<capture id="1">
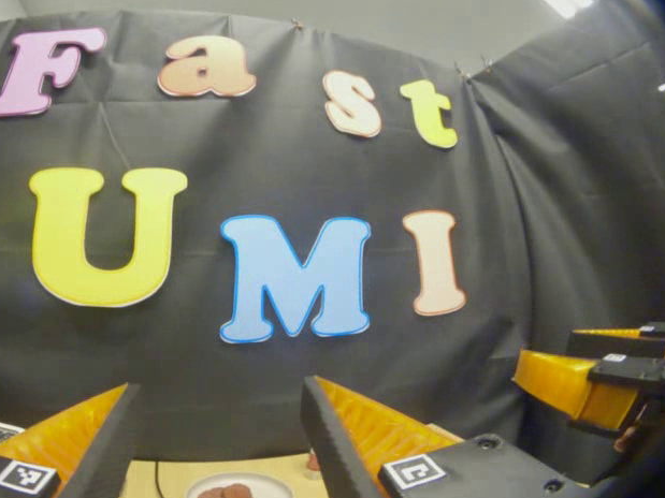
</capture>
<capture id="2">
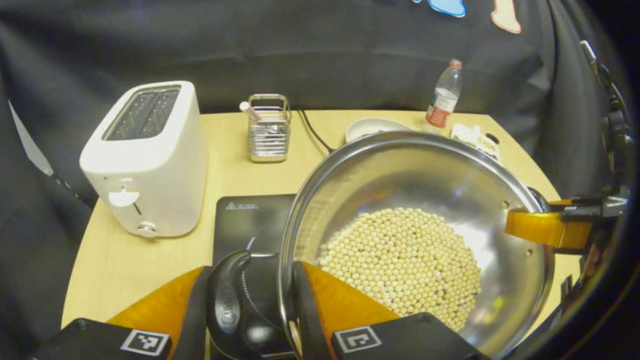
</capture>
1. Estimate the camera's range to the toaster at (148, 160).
23.1 cm.
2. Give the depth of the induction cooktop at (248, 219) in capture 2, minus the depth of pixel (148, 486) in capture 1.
-13.7 cm.
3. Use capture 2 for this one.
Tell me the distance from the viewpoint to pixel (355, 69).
58.9 cm.
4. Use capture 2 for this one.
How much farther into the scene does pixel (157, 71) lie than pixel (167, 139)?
16.7 cm.
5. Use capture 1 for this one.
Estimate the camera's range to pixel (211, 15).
77.0 cm.
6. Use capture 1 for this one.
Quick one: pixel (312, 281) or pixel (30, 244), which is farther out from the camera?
Pixel (312, 281).
